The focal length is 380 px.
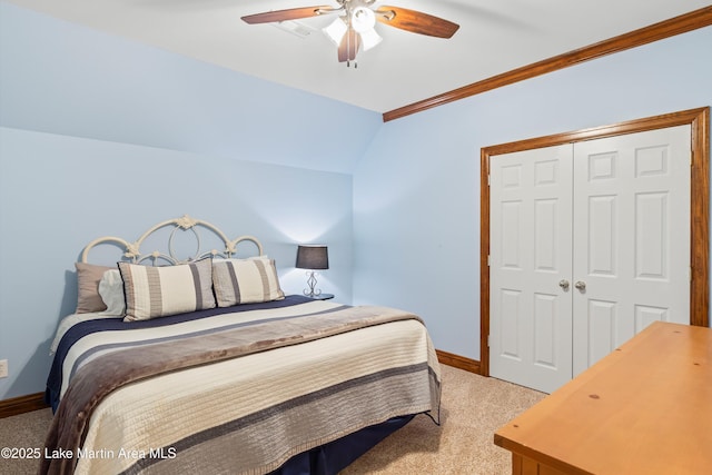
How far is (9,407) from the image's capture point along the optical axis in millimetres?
2617

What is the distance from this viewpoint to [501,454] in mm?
2166

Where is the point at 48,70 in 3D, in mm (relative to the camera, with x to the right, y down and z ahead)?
(-2051, -1112, 2543)

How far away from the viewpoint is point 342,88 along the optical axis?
3480 mm

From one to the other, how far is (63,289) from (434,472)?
9.30 feet

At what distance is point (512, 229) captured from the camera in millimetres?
3236

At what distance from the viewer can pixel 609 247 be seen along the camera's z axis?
272 cm

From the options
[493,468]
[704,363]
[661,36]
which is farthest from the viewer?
[661,36]

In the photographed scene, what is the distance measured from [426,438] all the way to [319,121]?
3.04 m

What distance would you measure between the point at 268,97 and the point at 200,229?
1367mm

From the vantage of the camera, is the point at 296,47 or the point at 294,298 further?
the point at 294,298

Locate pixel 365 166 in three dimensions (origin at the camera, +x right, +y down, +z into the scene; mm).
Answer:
(115, -863, 4621)

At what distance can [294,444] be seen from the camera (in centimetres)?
171

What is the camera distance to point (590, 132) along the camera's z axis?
278cm

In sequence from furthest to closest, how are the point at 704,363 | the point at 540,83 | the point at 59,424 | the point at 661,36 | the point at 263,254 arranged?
1. the point at 263,254
2. the point at 540,83
3. the point at 661,36
4. the point at 59,424
5. the point at 704,363

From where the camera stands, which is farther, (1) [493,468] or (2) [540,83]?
(2) [540,83]

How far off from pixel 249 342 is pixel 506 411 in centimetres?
196

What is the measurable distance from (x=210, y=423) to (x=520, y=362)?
2592 millimetres

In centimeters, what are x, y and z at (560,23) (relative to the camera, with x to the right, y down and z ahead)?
(129, -135, 242)

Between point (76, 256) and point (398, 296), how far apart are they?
295cm

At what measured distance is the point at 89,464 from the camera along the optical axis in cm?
126

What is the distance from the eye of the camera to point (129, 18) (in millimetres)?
2328

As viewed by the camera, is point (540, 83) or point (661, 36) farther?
point (540, 83)
